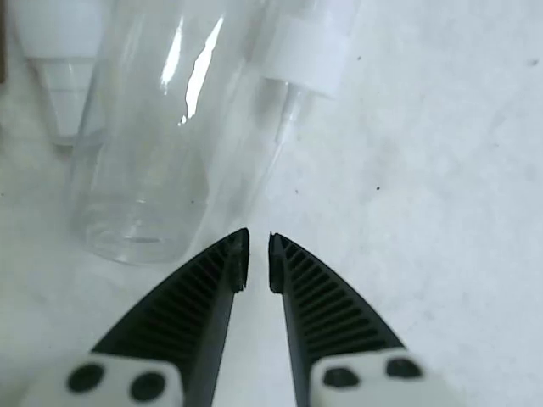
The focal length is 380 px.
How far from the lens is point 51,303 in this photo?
163mm

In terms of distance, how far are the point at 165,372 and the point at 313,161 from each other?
3.82 inches

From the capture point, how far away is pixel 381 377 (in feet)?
0.249

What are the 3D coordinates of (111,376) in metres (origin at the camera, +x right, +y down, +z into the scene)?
(-0.031, 0.032, 0.071)

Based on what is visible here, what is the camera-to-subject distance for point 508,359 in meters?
0.171

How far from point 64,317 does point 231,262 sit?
99 millimetres

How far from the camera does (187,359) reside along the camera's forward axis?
80 mm

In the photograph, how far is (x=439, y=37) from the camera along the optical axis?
0.451ft

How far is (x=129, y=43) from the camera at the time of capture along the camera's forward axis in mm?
138

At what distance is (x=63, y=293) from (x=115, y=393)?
11.4 centimetres

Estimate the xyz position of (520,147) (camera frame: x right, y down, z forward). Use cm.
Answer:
(9.3, -2.2, 14.8)

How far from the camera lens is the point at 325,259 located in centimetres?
16.0

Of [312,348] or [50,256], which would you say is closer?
[312,348]

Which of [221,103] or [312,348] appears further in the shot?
[221,103]

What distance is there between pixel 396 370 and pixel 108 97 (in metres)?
0.130

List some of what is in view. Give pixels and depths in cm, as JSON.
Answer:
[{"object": "worktop", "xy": [440, 170], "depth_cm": 15.0}]

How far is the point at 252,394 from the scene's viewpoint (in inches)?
6.90
